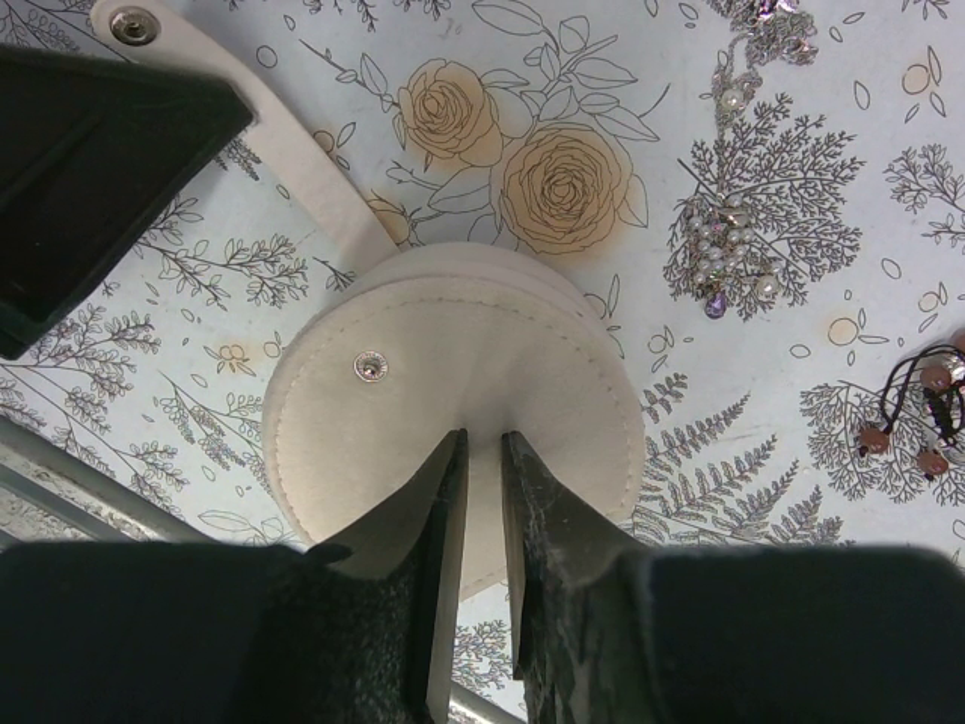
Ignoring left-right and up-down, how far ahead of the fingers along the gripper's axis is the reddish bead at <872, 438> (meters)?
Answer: Around 0.023 m forward.
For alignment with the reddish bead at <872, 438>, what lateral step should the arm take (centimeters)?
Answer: That's 12.5 cm to the right.
